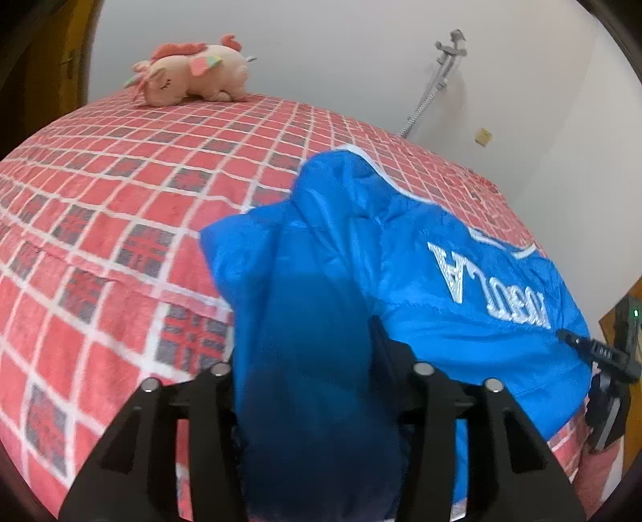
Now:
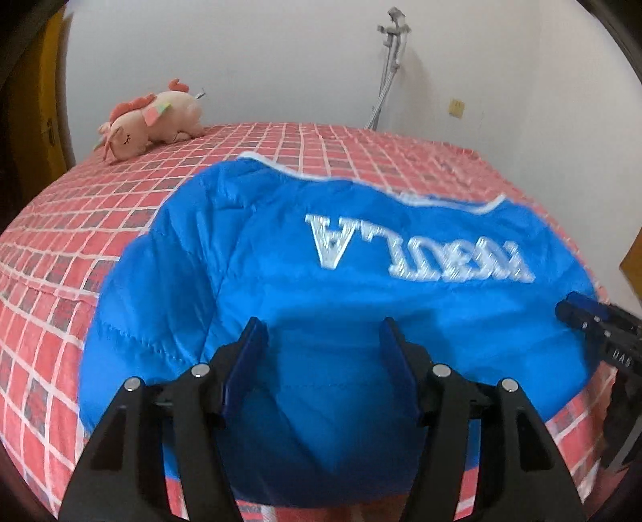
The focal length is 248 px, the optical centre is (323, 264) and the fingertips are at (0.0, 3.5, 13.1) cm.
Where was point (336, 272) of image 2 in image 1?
[461, 307]
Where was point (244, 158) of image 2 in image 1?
[353, 153]
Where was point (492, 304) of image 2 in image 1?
[536, 345]
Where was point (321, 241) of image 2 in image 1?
[446, 274]
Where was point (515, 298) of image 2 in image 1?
[545, 343]
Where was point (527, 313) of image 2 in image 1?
[551, 356]
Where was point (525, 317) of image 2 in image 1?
[551, 359]
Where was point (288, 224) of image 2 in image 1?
[417, 249]
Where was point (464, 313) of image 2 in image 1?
[524, 351]
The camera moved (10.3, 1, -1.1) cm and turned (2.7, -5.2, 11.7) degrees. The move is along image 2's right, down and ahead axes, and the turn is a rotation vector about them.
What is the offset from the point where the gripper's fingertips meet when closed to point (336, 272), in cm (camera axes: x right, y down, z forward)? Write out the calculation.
Match in image 1: (461, 307)
Lens distortion: too large to triangulate
Depth by eye ≈ 14.6 cm
Right of the camera = (x - centre x) * depth / focal length = (336 - 323) * 14.6 / 248 = 0.8 cm
Down from the camera = (y - centre y) * depth / focal length = (272 - 264) * 14.6 / 248 = 0.5 cm
Offset = (right, down, depth) - fingertips = (0.8, 0.5, 14.6) - (0.0, 3.5, 13.1) = (0.8, -3.0, 1.5) cm
Would the fingertips close on that exact spot? no
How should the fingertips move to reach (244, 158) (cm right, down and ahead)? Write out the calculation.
Match in image 1: (353, 153)
Lens distortion: too large to triangulate
Depth by eye ≈ 21.7 cm
Right of the camera ≈ -7.7 cm
Down from the camera ≈ -10.4 cm
Offset = (right, down, depth) - fingertips = (-7.7, -10.4, 21.7) - (0.0, 3.5, 13.1) = (-7.7, -13.9, 8.6) cm
Would the fingertips close on that exact spot? no
